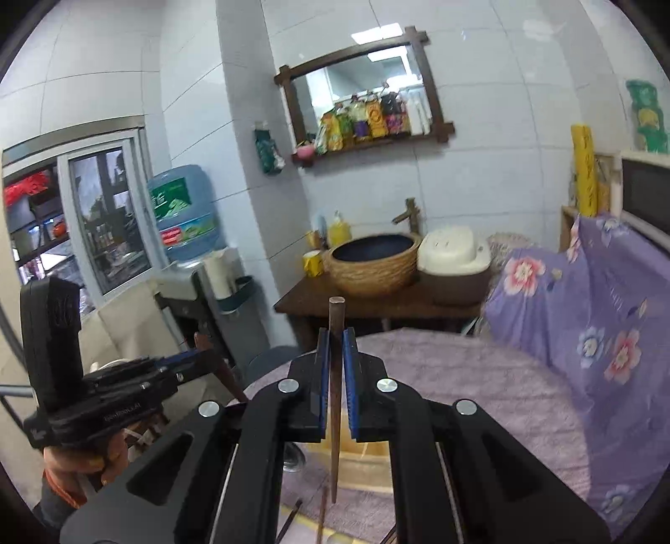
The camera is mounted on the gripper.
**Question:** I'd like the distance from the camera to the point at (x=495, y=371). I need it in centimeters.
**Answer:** Looks like 44.8 centimetres.

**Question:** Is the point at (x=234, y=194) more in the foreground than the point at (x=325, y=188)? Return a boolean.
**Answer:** true

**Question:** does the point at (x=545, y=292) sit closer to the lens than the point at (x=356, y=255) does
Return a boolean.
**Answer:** true

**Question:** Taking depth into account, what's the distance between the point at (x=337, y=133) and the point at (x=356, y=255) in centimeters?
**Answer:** 55.1 centimetres or so.

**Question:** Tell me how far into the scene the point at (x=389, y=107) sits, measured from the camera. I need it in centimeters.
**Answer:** Estimated at 86.9 centimetres.

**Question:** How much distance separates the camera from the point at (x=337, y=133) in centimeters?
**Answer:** Depth: 101.3 centimetres.

